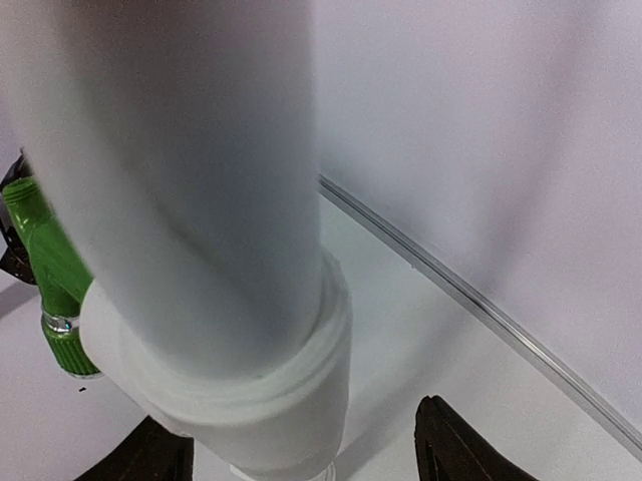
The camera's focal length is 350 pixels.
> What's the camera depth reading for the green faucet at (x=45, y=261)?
The camera is 9.7 cm from the green faucet at (x=45, y=261).
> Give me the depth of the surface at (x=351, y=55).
Its depth is about 44.0 cm.
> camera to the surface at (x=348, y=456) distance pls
It's about 29.6 cm away.
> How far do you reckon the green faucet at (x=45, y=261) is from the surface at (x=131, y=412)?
Around 31.6 cm, point to point.
